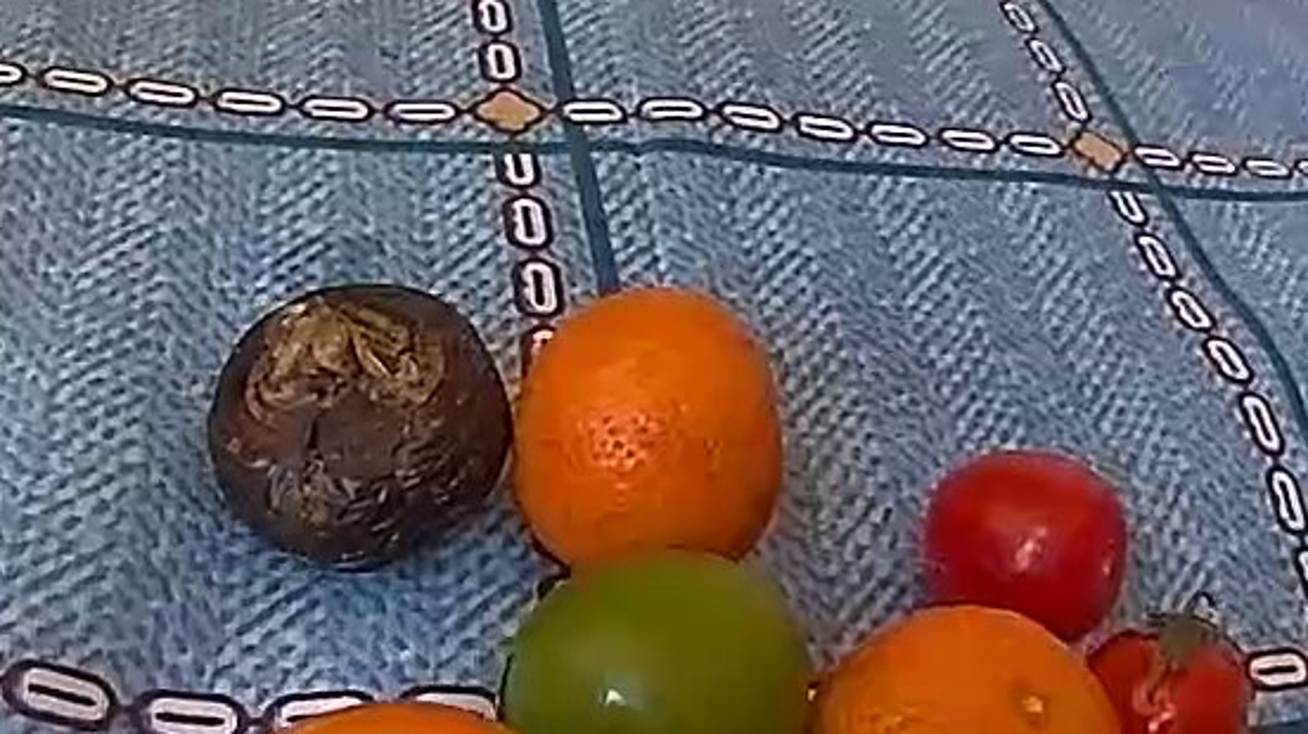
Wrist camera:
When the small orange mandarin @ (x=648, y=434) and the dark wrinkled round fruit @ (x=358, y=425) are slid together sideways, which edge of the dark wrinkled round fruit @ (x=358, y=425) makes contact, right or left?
Right
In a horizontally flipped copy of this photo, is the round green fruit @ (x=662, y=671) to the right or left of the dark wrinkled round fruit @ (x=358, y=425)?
Left
